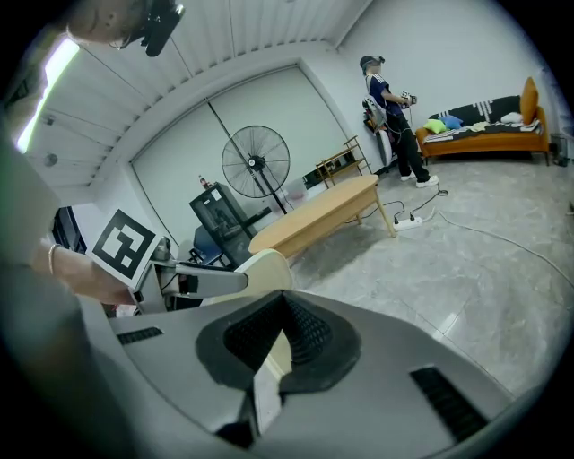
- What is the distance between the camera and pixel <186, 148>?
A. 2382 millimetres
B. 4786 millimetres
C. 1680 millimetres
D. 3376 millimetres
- C
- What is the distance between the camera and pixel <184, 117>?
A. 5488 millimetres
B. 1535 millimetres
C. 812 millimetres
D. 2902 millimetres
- B
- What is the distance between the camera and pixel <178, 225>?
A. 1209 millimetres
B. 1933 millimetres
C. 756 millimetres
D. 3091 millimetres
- B
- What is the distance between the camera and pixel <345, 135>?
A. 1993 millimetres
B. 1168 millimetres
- A
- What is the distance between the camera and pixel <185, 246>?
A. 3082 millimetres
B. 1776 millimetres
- B
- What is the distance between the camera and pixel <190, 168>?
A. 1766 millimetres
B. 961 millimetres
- A
